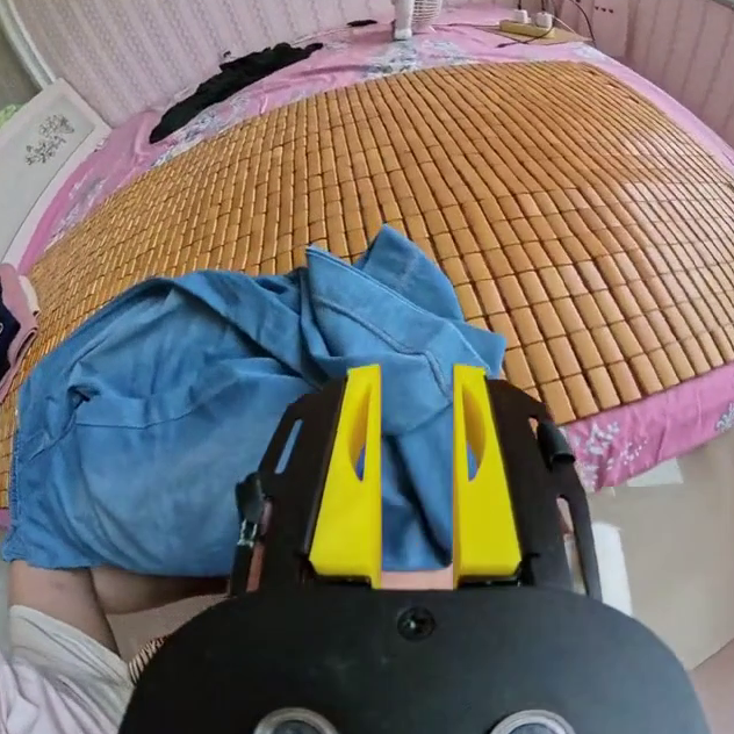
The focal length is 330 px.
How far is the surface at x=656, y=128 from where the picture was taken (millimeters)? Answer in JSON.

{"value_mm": 358}

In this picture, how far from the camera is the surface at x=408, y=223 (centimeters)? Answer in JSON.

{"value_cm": 37}

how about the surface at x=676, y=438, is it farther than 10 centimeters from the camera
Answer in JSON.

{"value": true}

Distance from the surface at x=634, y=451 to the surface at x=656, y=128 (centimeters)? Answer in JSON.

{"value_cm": 64}

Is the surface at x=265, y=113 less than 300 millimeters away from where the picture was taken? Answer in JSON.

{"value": false}

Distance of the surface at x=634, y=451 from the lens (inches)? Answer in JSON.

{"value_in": 9}

